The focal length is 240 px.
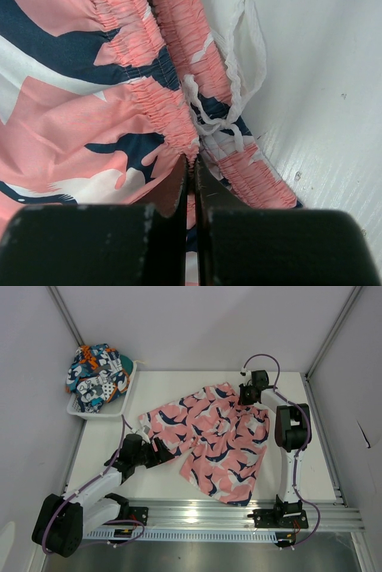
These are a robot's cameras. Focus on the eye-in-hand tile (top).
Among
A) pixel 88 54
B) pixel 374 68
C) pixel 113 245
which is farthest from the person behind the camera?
pixel 374 68

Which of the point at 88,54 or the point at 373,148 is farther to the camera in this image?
the point at 373,148

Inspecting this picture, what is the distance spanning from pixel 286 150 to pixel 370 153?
0.055m

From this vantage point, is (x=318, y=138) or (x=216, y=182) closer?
(x=216, y=182)

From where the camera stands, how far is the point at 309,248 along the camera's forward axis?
29 millimetres

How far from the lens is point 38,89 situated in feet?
0.361

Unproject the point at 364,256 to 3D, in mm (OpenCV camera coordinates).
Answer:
(21, 14, 28)

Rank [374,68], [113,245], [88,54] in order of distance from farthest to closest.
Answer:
[374,68], [88,54], [113,245]

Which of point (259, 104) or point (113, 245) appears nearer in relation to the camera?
point (113, 245)

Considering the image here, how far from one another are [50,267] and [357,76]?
18.7cm

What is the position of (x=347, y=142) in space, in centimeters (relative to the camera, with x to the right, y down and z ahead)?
(10.7, 0.0, 15.9)

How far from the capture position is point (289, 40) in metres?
0.158

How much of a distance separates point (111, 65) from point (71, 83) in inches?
0.82

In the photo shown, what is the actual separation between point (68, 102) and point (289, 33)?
0.469ft

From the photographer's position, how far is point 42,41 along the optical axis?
0.103 m

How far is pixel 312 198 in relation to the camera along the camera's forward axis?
16.8cm

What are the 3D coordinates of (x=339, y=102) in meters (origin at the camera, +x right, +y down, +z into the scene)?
(0.100, -0.027, 0.157)

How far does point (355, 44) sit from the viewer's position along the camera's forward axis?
151 millimetres

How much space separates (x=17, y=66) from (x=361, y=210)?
223 millimetres

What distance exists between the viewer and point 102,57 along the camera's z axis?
0.354ft

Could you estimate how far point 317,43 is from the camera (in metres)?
0.156

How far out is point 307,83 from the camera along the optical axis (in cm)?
15.9

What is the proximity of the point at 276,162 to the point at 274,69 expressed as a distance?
0.066m
